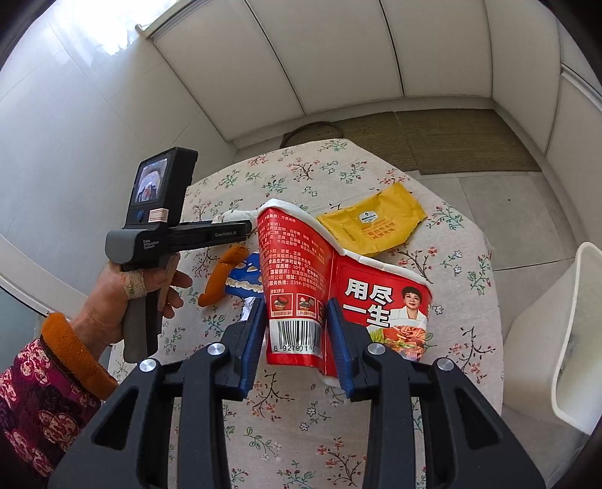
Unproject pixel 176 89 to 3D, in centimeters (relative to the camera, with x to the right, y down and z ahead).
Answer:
(-47.6, -63.3, 66.8)

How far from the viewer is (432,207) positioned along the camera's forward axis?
0.246 m

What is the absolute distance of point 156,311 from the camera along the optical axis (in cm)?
19.5

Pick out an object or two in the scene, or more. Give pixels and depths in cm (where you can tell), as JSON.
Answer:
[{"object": "crushed red noodle cup", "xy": [331, 286], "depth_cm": 13.3}, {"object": "woven mat", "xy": [433, 139], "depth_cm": 62.5}, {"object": "yellow wrapper", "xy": [376, 226], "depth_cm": 24.4}, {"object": "white bin", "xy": [579, 339]}]

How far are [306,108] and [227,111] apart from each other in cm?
33.2

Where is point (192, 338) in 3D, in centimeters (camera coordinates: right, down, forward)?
(-14.2, 12.2, 27.7)

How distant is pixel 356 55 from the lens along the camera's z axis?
563 mm

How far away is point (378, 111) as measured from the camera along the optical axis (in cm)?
77.0

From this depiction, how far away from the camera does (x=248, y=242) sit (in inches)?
12.39

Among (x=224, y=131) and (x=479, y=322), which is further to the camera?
(x=224, y=131)

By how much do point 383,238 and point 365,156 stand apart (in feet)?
0.528

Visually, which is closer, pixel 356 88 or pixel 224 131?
pixel 356 88

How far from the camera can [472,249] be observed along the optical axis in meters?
0.198

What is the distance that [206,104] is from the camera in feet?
2.604

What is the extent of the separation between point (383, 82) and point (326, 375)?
0.906m

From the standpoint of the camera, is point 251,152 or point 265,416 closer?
point 265,416

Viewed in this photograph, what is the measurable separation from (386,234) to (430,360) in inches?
5.36

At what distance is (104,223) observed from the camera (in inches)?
18.14
